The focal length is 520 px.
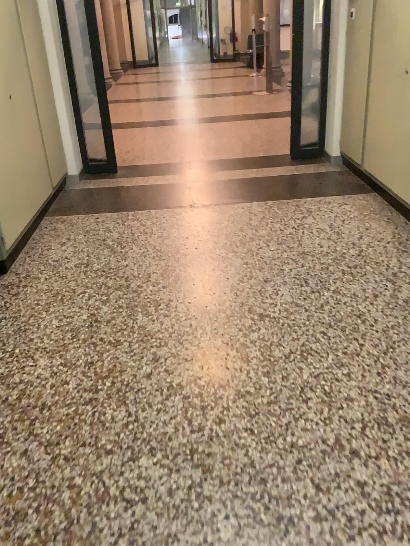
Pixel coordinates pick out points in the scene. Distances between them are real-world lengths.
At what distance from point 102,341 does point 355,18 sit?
339cm

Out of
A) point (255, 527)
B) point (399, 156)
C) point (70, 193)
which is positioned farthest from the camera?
point (70, 193)

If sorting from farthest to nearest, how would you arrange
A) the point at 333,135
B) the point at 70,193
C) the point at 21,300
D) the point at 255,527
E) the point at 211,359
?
the point at 333,135, the point at 70,193, the point at 21,300, the point at 211,359, the point at 255,527

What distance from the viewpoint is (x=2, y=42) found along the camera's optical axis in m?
3.27

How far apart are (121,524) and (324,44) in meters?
4.61

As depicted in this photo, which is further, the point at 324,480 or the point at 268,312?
the point at 268,312

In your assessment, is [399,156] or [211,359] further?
[399,156]

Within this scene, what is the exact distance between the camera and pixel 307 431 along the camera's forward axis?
186 cm

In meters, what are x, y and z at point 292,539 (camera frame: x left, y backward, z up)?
(-0.25, -1.48, -0.77)

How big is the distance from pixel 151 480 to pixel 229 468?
0.26 m

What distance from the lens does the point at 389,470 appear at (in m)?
1.68

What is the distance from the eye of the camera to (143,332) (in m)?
2.54

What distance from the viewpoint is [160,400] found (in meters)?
2.08

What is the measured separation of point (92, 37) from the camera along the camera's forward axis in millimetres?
4789

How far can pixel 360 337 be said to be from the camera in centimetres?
238

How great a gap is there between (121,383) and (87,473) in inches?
19.4

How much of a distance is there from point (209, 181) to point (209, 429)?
123 inches

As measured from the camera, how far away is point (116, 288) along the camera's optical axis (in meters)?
2.97

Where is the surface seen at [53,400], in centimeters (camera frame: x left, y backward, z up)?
(62, -211, -52)

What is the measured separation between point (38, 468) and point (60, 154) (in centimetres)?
349

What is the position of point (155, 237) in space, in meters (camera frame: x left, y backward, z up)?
(0.34, -3.63, 0.25)

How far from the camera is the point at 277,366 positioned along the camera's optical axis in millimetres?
2233
